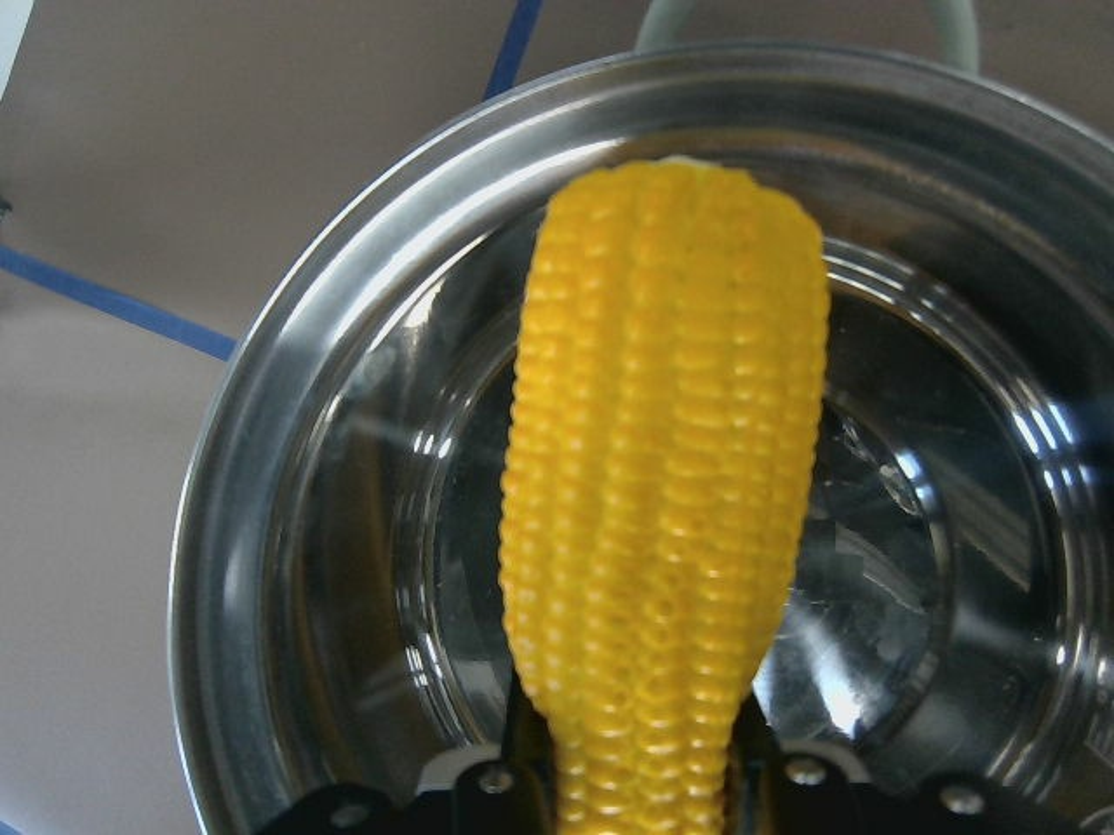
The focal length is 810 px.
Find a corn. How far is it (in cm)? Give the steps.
Pixel: (671, 360)
Edges: (502, 483), (803, 517)
Apparent span = √((803 − 502)² + (517 − 483)²) = 303 px
Physical span ≈ 5.2 cm
Depth = focal length × physical span ÷ apparent span = 810 × 5.2 ÷ 303 = 13.9 cm
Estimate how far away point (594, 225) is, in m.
0.13
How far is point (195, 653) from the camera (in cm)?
18.9
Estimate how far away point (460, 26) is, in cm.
31.9
